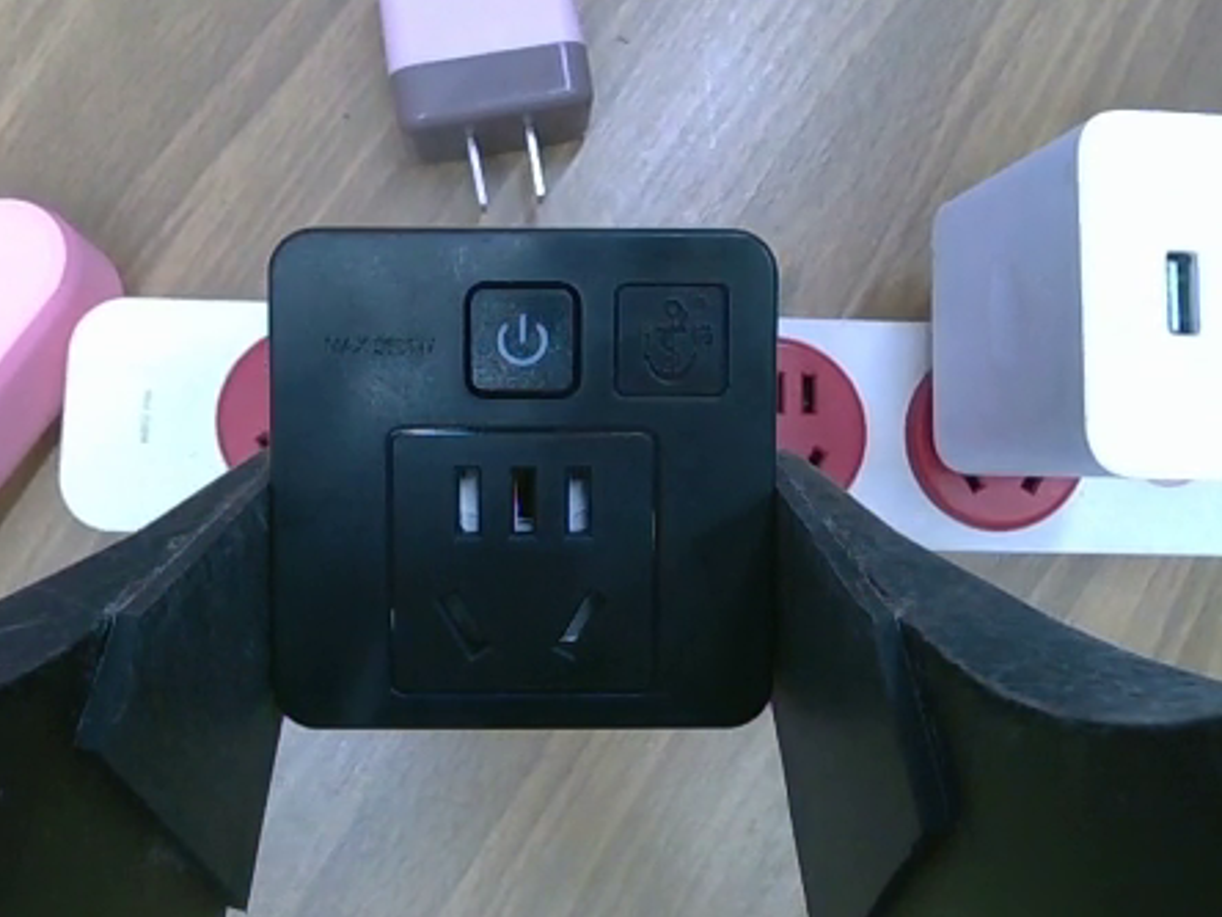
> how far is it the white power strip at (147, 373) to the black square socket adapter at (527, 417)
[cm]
11.1 cm
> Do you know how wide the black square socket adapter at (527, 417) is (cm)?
5.8 cm
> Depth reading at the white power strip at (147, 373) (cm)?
20.5 cm
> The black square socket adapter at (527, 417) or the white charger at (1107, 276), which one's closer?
The black square socket adapter
